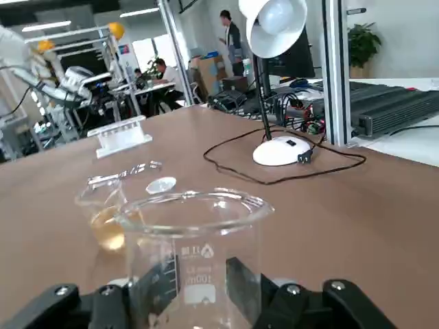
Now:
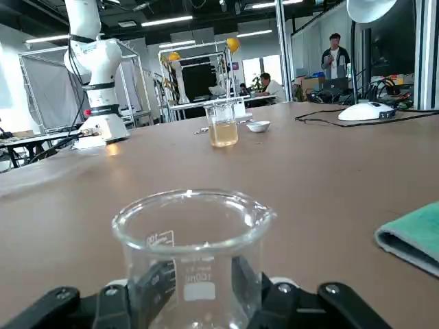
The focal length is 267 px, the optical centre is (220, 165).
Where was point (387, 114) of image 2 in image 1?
[306, 158]
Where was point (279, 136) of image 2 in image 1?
hidden
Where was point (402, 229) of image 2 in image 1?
out of view
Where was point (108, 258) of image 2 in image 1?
out of view
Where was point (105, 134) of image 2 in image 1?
out of view
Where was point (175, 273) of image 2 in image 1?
moved
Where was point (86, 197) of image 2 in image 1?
out of view
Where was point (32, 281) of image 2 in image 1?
out of view
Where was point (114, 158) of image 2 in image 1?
out of view
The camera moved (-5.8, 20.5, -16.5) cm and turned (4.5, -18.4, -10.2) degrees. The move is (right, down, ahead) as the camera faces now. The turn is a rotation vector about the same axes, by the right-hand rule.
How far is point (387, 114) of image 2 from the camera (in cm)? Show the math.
In image 1: (306, 158)
Lens distortion: small
Without the rotation = (306, 158) rotated by (-4.5, 18.4, 10.2) degrees = (414, 207)
Shift in y = 207 - 114 = 93 px
Pixels from centre = 207 - 165 = 42 px
Depth = (focal length × move down - pixels from centre × move ahead) / shift = (267 × 20.5 - 42 × (-16.5)) / 93 = (5473.5 - (-693)) / 93 = 6166.5 / 93 = 66.3 cm
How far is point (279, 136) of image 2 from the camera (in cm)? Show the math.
In image 1: hidden, so can't triangulate
Depth ≈ 67.0 cm
